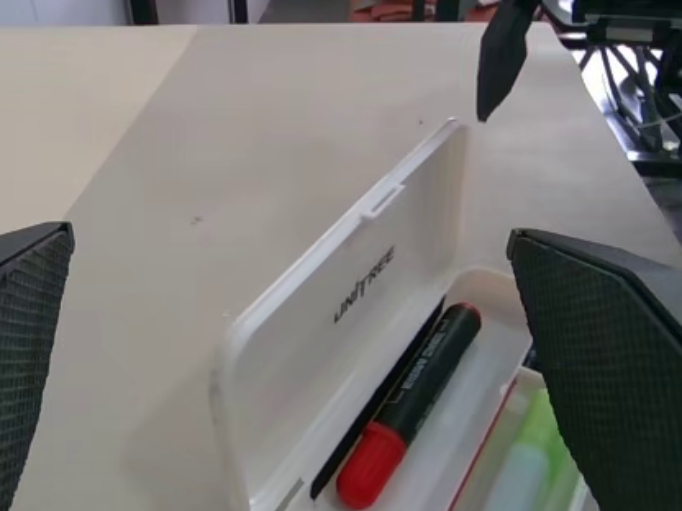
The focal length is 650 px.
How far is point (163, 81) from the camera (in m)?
0.65
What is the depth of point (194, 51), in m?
0.72
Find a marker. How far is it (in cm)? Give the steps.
Pixel: (389, 434)
Edge pixels: (390, 395), (427, 417)
Size in pixels = √((427 − 390)² + (417 − 395)²) = 43 px
Actual size ≈ 1.7 cm
Depth = focal length × actual size ÷ size in pixels = 650 × 1.7 ÷ 43 = 25.7 cm
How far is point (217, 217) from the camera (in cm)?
43.5
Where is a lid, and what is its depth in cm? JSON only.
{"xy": [290, 339], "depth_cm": 21.7}
